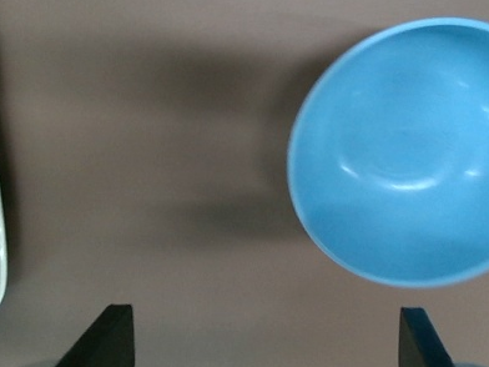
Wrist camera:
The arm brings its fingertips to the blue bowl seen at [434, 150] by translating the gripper 0.085 metres right, 0.046 metres up and 0.106 metres forward.
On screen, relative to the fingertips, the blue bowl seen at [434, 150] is higher.
